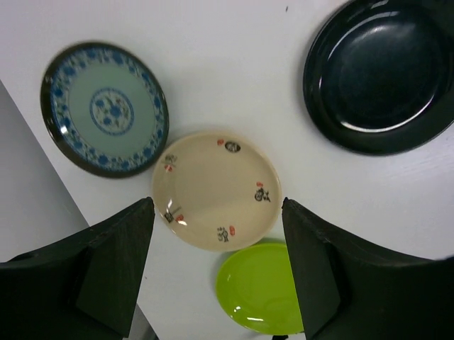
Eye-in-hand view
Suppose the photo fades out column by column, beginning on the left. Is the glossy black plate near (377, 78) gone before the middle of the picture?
No
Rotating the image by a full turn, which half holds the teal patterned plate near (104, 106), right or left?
Left
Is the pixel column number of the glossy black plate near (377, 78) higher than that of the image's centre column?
Yes
